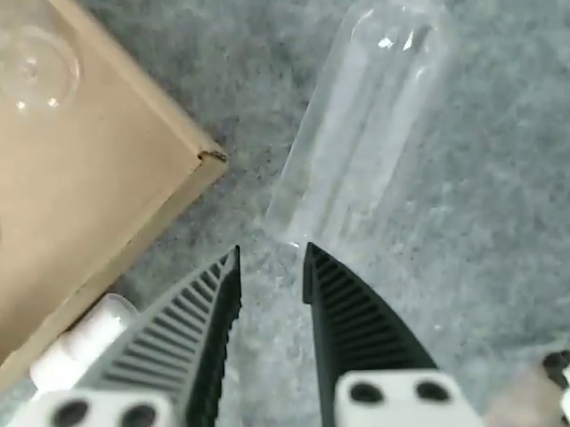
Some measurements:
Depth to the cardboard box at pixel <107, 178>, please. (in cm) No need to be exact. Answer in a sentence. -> The depth at the cardboard box at pixel <107, 178> is 18 cm.
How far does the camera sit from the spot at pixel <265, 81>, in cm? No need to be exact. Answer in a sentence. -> From the lens, the spot at pixel <265, 81> is about 17 cm away.
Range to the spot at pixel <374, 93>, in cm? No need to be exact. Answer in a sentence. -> The depth of the spot at pixel <374, 93> is 16 cm.
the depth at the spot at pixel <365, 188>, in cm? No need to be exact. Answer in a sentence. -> The distance between the lens and the spot at pixel <365, 188> is 17 cm.
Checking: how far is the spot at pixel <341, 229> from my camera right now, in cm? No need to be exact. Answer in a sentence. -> The picture puts the spot at pixel <341, 229> at a depth of 17 cm.
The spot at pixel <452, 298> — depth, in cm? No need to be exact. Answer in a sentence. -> From the lens, the spot at pixel <452, 298> is about 17 cm away.
